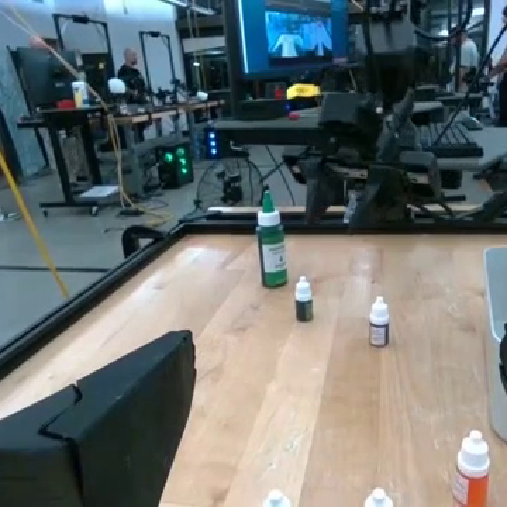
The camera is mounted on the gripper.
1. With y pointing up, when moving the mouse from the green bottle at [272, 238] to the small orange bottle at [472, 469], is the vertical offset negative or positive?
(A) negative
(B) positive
(A) negative
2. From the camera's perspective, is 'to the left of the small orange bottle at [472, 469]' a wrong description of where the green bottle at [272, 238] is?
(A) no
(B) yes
(A) no
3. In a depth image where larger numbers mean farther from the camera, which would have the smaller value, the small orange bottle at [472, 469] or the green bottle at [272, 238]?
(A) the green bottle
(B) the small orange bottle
(B) the small orange bottle
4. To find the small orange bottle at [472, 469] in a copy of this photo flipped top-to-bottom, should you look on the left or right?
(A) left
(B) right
(B) right
